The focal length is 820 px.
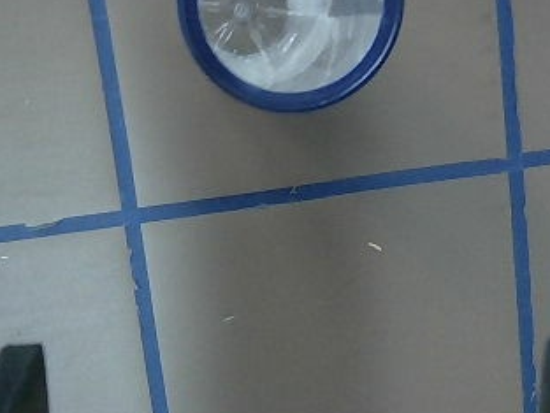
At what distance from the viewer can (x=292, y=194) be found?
506 mm

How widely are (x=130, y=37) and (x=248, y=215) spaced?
0.128 metres

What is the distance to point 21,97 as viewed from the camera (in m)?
0.473

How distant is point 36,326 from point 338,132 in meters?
0.220

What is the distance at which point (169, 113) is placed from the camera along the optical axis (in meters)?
0.485

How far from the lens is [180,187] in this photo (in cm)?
49.6

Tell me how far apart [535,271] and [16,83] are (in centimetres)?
34.2

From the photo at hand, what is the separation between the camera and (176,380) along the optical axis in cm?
52.5

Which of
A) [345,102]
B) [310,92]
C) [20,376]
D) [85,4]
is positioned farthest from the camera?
[345,102]

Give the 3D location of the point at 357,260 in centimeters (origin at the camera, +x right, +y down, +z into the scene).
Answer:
(5.1, 3.4, 52.0)

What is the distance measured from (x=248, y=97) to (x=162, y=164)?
0.221 metres

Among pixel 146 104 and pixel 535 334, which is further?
pixel 535 334

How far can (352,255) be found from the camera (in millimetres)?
519

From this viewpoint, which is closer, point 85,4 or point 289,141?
point 85,4

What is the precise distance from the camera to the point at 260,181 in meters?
0.501

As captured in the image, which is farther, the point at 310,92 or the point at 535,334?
the point at 535,334

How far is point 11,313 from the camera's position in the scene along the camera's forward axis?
50.2 centimetres

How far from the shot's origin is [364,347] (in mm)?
534

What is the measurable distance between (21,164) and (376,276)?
0.229 meters

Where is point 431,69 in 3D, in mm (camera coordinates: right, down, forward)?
(94, -83, 498)

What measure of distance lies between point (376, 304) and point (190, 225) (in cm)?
12.9

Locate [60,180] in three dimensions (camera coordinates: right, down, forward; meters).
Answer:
(-0.128, -0.016, 0.487)

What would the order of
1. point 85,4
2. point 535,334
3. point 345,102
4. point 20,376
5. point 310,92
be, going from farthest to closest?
point 535,334, point 345,102, point 85,4, point 310,92, point 20,376
